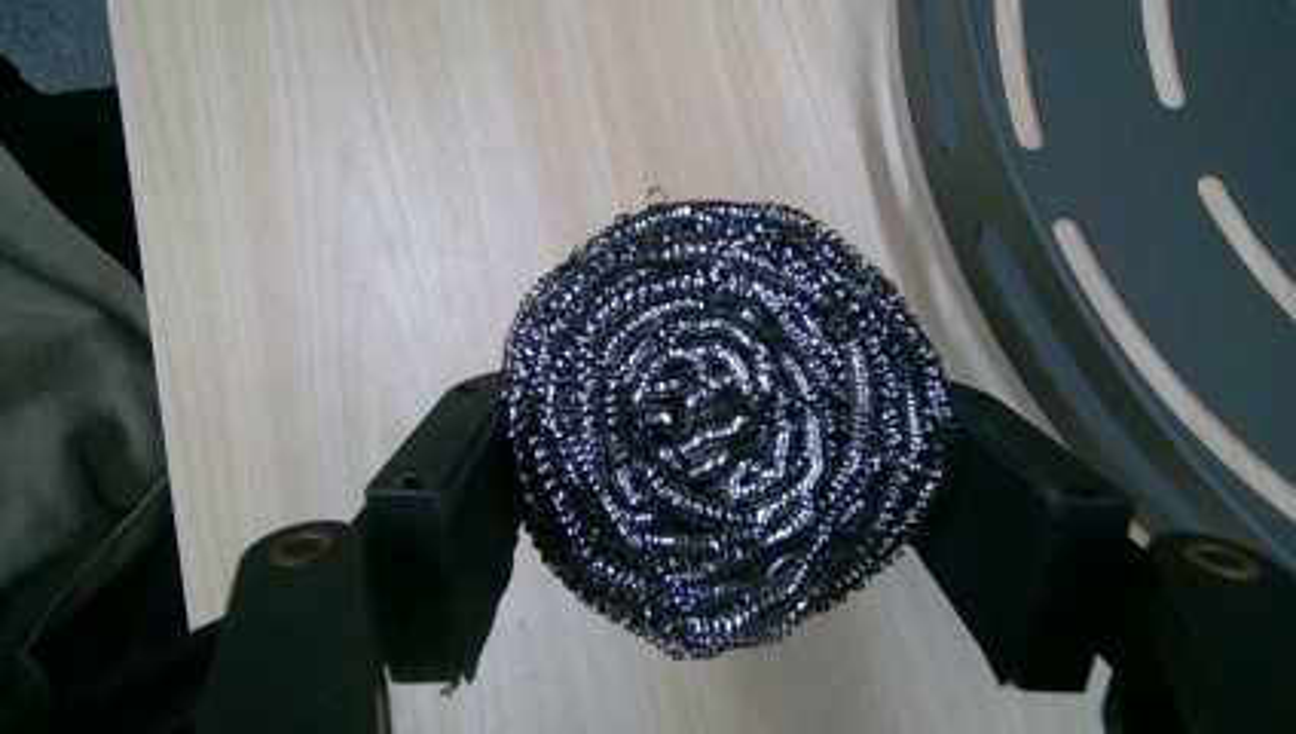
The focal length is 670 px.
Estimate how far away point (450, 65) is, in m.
0.203
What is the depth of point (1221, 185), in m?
0.180
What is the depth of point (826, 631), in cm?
17.7
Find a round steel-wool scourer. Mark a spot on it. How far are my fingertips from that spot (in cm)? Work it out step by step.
Where the fingertips would meet: at (699, 405), depth ≈ 11.2 cm
Round steel-wool scourer: at (732, 414), depth ≈ 6.6 cm
Ahead = object depth - fingertip depth = 6.6 - 11.2 = -4.6 cm
Right of the fingertips ≈ 0.0 cm
Down from the fingertips ≈ -0.2 cm
Straight-line distance = sqrt(ahead^2 + right^2 + down^2) = sqrt((-4.6)^2 + 0.0^2 + (-0.2)^2) = 4.6 cm
